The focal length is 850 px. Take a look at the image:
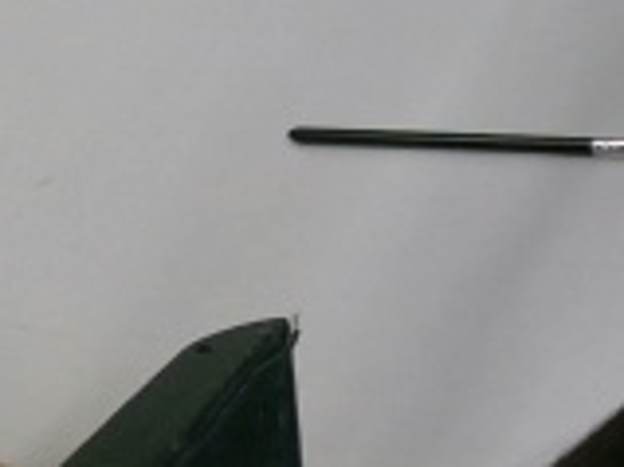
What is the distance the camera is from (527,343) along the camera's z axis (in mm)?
263

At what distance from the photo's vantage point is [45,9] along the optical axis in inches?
16.44

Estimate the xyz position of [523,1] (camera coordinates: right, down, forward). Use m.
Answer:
(0.084, -0.092, 0.337)

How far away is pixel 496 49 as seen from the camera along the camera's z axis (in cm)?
32.9

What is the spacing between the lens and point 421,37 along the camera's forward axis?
0.344m

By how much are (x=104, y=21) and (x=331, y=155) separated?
0.438 feet

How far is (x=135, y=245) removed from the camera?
335mm

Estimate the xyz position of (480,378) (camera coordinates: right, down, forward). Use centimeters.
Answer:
(5.3, 4.5, 26.3)

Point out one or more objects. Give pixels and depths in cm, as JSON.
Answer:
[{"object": "thin black liner brush", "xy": [488, 143], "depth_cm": 30.5}]

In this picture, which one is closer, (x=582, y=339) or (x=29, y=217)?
(x=582, y=339)

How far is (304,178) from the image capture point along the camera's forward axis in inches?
12.83

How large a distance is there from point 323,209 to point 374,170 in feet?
0.077

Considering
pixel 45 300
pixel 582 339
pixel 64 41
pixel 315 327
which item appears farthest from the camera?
pixel 64 41

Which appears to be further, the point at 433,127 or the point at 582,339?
the point at 433,127

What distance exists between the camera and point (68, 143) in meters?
0.372

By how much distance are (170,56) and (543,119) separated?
0.523 feet

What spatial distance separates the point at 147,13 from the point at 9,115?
0.070m

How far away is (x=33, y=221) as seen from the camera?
0.356m
